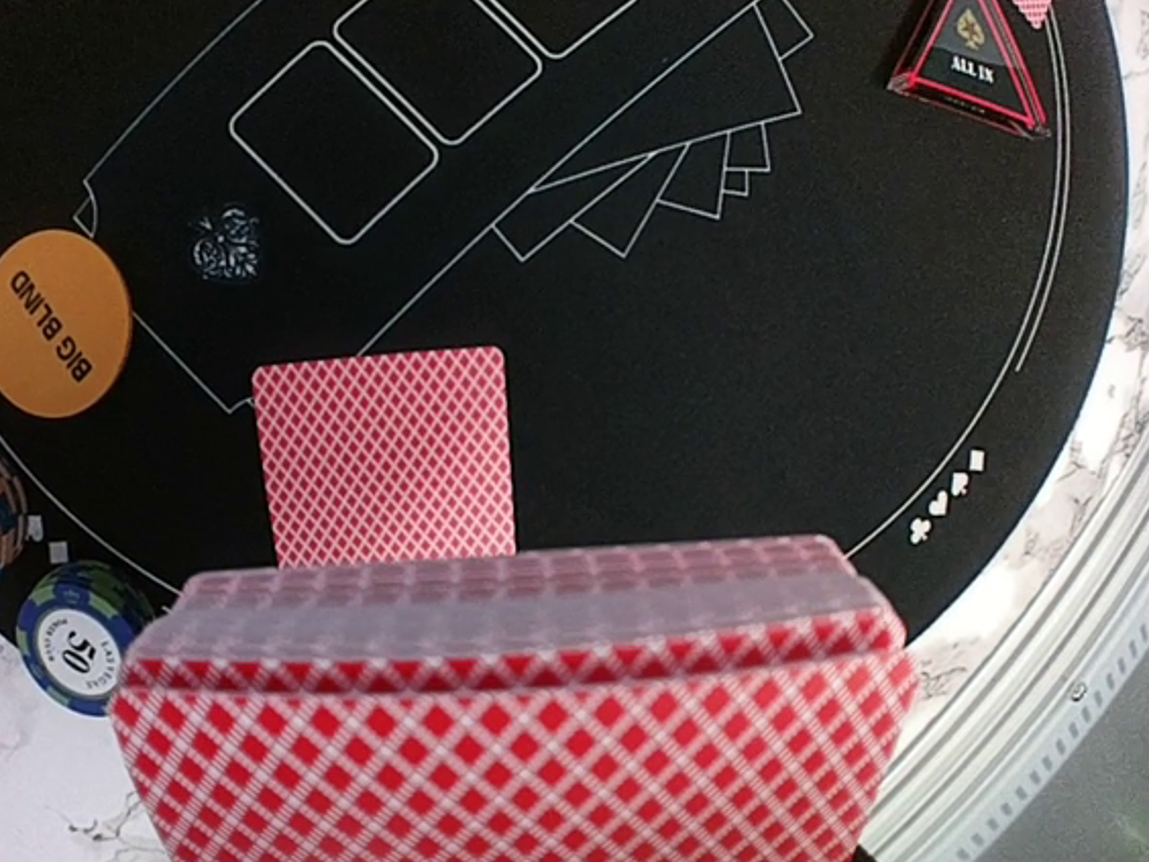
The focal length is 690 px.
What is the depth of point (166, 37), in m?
0.139
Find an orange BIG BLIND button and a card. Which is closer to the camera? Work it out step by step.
Orange BIG BLIND button: at (56, 302), depth ≈ 14.6 cm
Card: at (386, 449), depth ≈ 17.0 cm
Depths: 14.6 < 17.0
Closer to the camera: orange BIG BLIND button
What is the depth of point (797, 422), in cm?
18.6
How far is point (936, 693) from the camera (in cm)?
22.2
